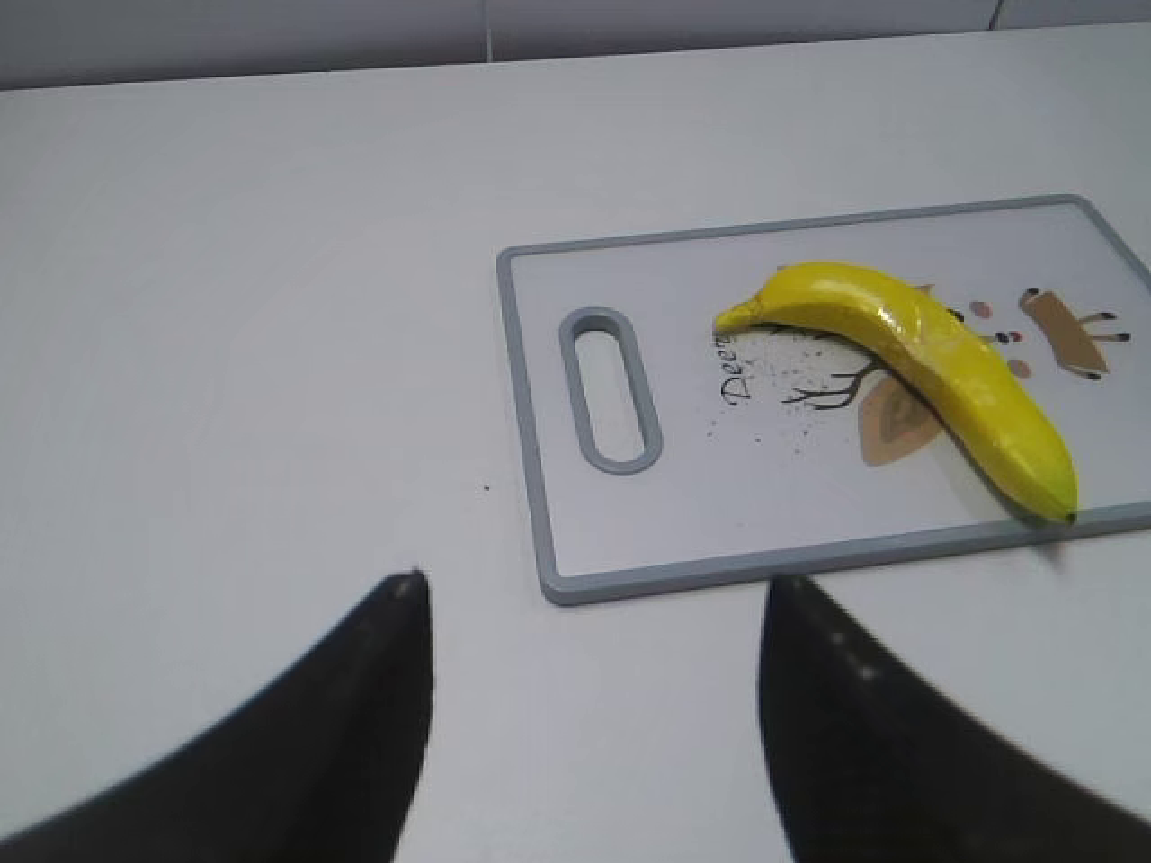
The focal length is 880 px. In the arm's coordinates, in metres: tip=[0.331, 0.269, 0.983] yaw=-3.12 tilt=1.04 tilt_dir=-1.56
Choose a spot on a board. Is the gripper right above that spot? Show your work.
Board: at (788, 459)
Spot straight below the gripper: below the image
Error right in the image ≈ 0.098 m
Error up in the image ≈ 0.191 m
Image right, in the arm's axes = (cos(yaw), sin(yaw)) = (cos(-3.12), sin(-3.12)) = (-1.000, -0.022)
Image up, in the arm's axes = (-sin(yaw), cos(yaw)) = (0.022, -1.000)
Move = error right × image right + error up × image up = 0.098 × (-1.000, -0.022) + 0.191 × (0.022, -1.000) = (-0.094, -0.193) m
Target = tip + move = (0.331, 0.269) + (-0.094, -0.193) = (0.237, 0.076) m
Length of the move = √((-0.094)² + (-0.193)²) = 0.215 m
Lined up (within 0.02 m)? 0.215 ≥ 0.02, so no
